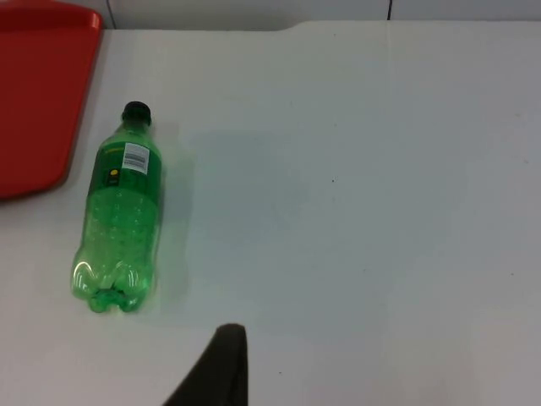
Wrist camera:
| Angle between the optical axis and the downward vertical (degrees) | 41 |
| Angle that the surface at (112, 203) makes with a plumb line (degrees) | 79 |
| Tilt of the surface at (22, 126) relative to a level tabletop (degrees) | 0 |
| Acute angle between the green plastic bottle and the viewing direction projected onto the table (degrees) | 1 |
